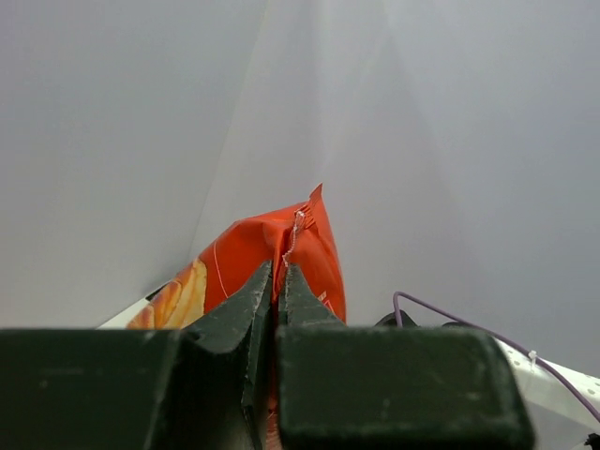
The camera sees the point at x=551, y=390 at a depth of 19.1 in.
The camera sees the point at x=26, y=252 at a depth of 20.9 in.
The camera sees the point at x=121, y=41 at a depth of 19.8 in.
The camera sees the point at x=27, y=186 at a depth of 18.9 in.
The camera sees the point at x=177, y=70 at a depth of 24.6 in.
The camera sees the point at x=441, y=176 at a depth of 28.4 in.
